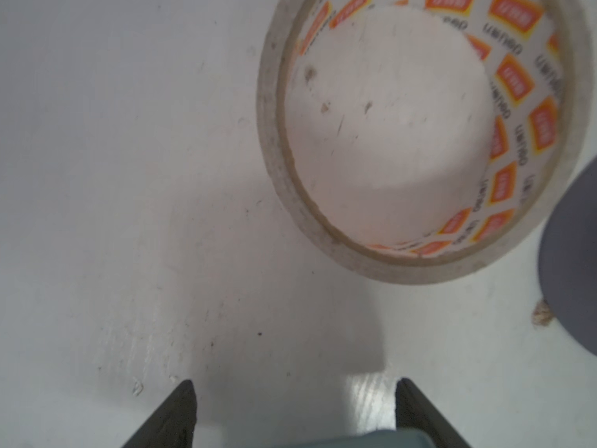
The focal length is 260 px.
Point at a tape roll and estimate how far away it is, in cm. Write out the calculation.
Position in the image: (531, 17)
Edge pixels: (259, 135), (584, 135)
Size in pixels = 584 - 259 = 325 px
Real size ≈ 9.1 cm
Distance = focal length · real size / size in pixels = 260 · 9.1 / 325 = 7.3 cm
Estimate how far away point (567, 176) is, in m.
0.076
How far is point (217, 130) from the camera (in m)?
0.094
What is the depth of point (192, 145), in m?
0.095
